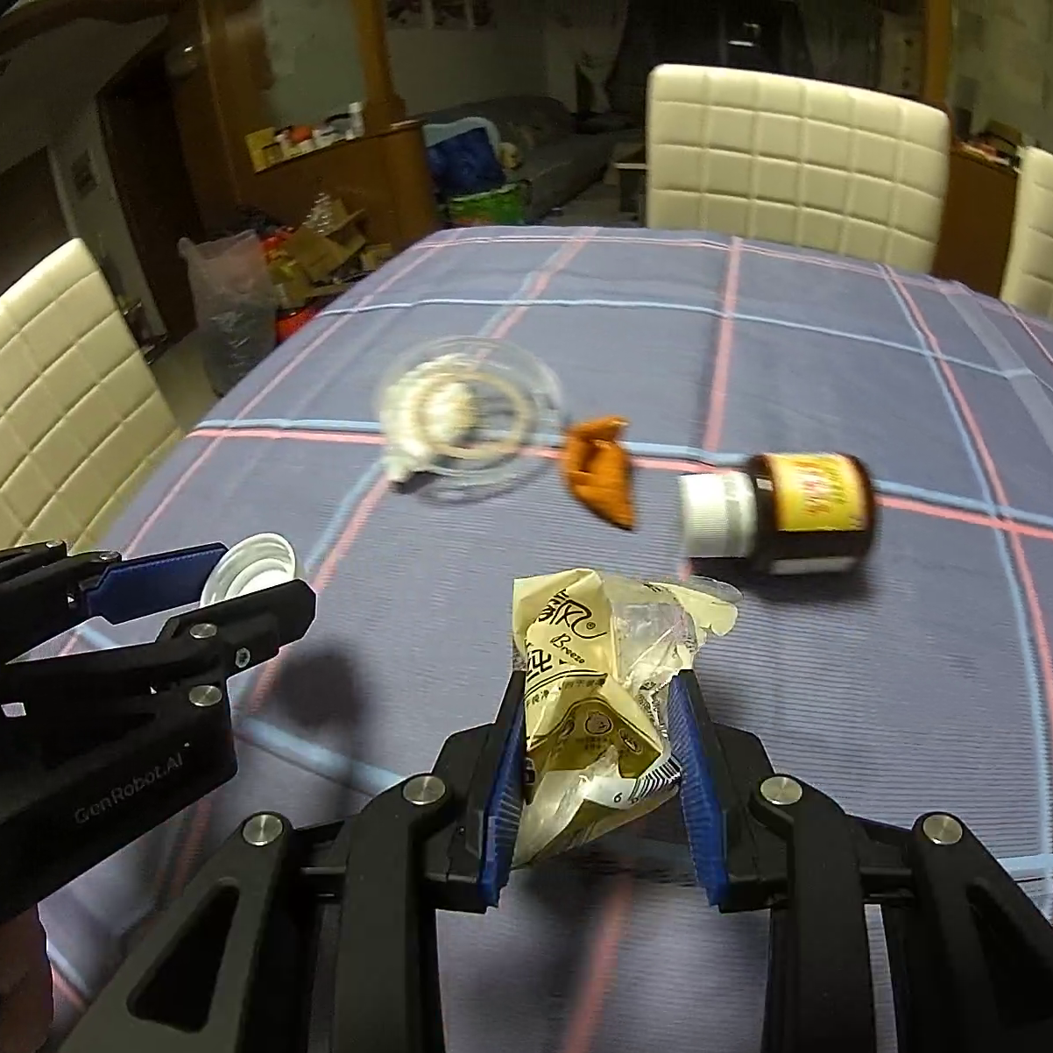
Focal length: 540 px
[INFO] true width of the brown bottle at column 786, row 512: 4.1 centimetres
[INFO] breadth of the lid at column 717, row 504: 2.5 centimetres
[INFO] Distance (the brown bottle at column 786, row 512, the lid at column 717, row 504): 2.3 centimetres
